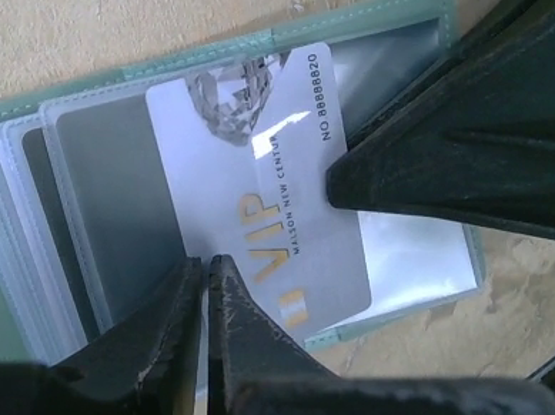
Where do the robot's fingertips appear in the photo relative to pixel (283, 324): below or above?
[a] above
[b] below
a
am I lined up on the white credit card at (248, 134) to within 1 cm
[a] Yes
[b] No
b
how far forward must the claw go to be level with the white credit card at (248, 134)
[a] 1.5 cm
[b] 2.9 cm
b
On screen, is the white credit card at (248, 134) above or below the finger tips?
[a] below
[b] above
b
